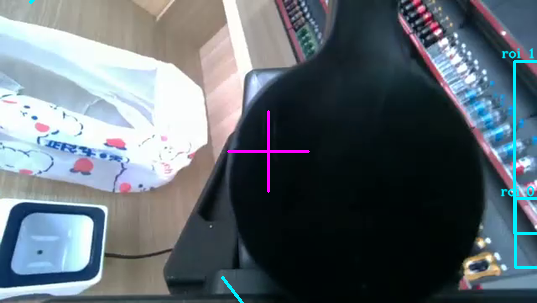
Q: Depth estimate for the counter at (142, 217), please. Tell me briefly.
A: 486mm.
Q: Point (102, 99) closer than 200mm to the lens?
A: No
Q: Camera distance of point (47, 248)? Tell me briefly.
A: 319mm or so.
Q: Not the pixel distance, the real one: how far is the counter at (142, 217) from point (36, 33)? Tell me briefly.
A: Looks like 320mm.
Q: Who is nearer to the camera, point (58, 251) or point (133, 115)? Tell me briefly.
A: Point (58, 251) is closest.
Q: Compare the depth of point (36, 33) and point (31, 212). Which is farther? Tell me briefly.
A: Point (36, 33) is further away.
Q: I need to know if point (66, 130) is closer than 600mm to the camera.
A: Yes
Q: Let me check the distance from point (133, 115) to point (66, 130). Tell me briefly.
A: It's about 177mm.
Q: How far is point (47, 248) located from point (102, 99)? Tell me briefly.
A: Somewhere around 286mm.
